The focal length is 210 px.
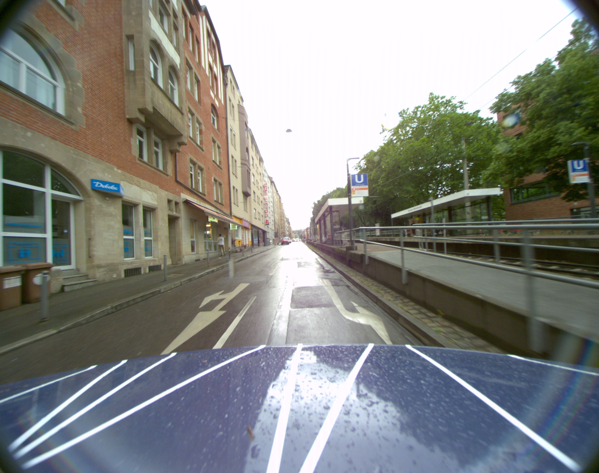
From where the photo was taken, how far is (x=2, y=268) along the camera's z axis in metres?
5.00

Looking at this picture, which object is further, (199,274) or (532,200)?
(532,200)

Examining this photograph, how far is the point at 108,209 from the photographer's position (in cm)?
756

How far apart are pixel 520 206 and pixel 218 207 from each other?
35.9 meters

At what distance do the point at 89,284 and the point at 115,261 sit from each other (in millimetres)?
1270

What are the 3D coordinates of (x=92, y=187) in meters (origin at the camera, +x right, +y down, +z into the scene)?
(-6.86, -1.70, 6.94)

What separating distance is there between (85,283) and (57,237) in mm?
1757

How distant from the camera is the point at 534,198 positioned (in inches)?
987

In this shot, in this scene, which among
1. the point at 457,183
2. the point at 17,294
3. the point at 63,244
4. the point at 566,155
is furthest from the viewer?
the point at 457,183

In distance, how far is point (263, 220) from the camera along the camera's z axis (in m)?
39.2

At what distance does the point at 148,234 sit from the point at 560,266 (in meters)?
17.4

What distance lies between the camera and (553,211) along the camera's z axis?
2318cm

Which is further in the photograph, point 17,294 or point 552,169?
point 552,169

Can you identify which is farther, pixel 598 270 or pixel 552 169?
pixel 552 169

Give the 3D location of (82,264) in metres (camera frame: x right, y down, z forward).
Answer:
(-7.05, 0.83, 6.81)

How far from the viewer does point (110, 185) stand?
302 inches

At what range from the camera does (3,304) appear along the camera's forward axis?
4415 mm

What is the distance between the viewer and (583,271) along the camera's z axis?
7318 millimetres

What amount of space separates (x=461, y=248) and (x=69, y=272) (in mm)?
20327

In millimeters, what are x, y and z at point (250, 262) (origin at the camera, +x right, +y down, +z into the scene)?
(-3628, 1692, 15300)

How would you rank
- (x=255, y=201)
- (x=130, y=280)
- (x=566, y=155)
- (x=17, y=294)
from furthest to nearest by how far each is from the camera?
(x=255, y=201)
(x=566, y=155)
(x=130, y=280)
(x=17, y=294)

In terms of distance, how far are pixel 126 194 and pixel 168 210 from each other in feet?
9.91

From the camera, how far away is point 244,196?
27.8 m
